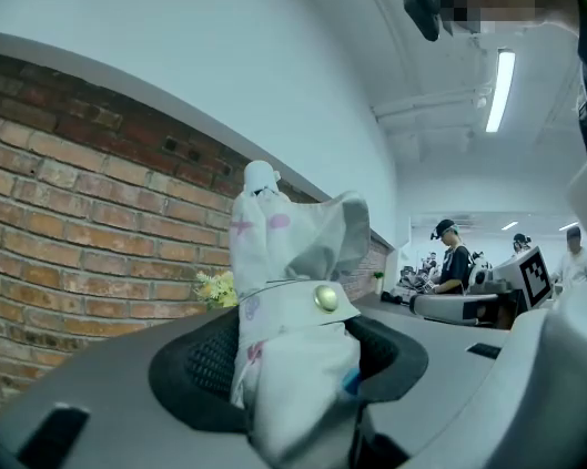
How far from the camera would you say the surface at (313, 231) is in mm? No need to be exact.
76
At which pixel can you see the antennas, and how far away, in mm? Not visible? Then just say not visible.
not visible
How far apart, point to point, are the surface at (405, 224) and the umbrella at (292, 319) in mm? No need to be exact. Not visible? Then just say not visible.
3208
